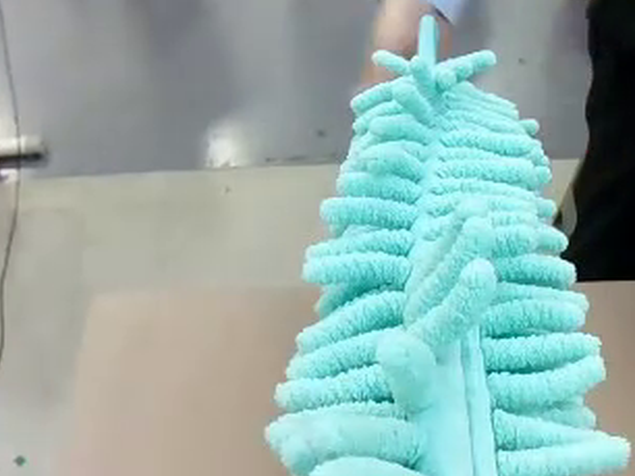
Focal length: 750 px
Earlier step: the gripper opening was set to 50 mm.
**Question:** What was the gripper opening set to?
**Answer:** The gripper opening was set to 50 mm.

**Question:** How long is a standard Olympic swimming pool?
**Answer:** 50 metres

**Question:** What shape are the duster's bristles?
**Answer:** They are soft, rounded, finger-like strands.

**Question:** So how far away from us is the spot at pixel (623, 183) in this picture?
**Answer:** 28.2 inches

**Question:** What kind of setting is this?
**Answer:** Indoors, with a plain grey floor

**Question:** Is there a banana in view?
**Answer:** No, there isn't.

